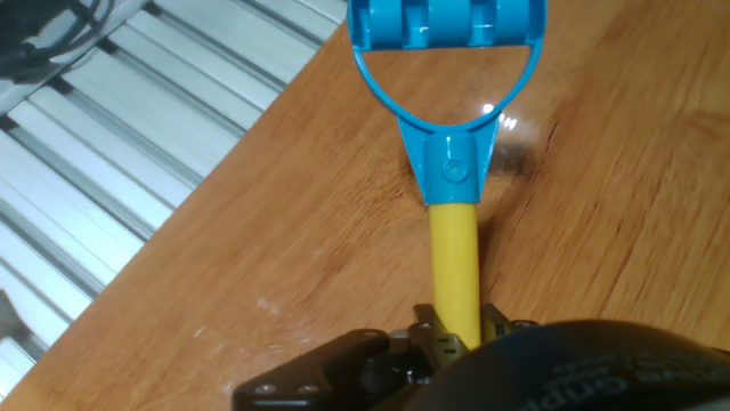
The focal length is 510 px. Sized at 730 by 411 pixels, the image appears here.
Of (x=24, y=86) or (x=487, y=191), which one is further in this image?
(x=24, y=86)

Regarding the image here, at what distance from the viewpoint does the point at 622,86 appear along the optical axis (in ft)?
1.163

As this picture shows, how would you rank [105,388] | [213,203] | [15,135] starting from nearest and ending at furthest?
[105,388] → [213,203] → [15,135]

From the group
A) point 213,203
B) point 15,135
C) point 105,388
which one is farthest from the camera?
point 15,135

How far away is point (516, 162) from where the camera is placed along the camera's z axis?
337mm

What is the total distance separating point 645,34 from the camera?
0.369 m

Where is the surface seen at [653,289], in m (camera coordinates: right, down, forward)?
(0.165, 0.048, 0.304)

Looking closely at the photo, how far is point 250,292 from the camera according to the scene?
31.3 cm

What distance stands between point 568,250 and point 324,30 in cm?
23.2

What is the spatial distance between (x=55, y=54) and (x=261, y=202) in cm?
19.4

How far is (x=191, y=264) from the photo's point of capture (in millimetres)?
321

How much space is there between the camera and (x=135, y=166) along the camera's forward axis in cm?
35.0

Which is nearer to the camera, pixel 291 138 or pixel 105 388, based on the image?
pixel 105 388

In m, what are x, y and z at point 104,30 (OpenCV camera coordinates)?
(-0.201, -0.133, 0.389)

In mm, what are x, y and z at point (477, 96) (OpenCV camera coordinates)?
(73, -77, 357)

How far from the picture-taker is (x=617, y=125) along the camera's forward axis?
34.4 centimetres

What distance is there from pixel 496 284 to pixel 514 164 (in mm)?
81

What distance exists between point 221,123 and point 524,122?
207mm

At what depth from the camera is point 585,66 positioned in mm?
361

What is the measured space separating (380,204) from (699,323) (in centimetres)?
19.7

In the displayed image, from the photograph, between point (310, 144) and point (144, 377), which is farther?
point (310, 144)

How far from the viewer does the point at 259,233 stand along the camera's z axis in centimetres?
32.7

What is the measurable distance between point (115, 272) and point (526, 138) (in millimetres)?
276
